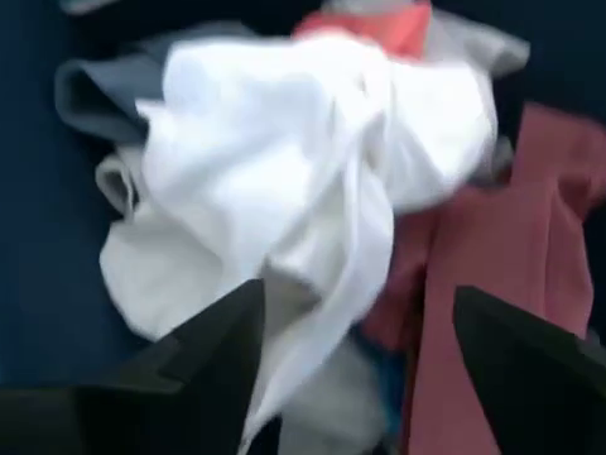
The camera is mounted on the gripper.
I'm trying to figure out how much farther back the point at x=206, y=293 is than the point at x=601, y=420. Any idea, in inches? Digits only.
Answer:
3.8
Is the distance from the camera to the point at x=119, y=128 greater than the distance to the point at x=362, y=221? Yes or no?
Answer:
Yes.
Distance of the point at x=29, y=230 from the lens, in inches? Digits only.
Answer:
5.3
